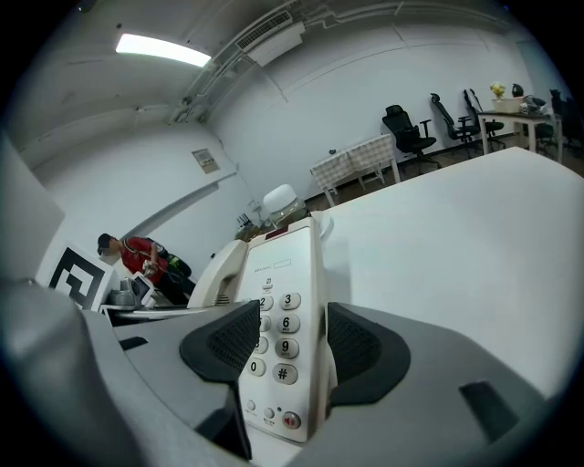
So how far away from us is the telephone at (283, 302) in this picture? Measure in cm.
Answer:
10.7 cm from the camera.
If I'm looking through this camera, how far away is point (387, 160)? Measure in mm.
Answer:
About 1213 mm.
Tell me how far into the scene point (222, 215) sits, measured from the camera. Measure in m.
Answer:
Around 2.386 m.
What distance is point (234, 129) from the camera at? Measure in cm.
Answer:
About 232.8 cm from the camera.
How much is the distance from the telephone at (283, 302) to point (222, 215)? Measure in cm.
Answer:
Just about 265.1 cm.
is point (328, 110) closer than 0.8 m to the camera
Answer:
No.
